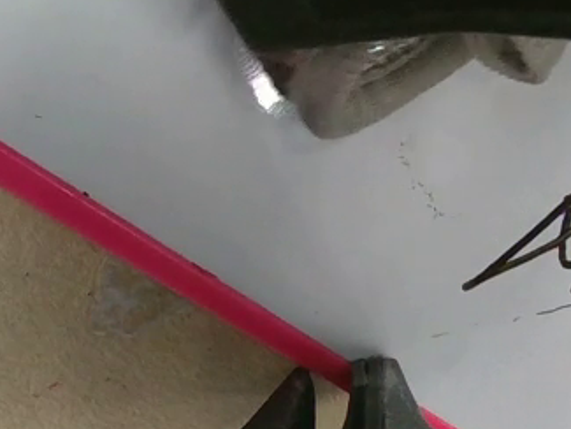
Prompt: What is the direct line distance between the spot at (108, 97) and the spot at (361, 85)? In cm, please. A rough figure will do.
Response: about 4 cm

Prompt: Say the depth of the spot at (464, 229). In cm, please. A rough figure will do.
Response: about 14 cm

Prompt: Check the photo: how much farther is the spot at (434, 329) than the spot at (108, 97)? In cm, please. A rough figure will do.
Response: about 4 cm

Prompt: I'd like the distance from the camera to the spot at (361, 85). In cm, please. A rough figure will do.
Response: about 11 cm

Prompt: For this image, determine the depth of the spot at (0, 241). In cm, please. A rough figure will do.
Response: about 12 cm

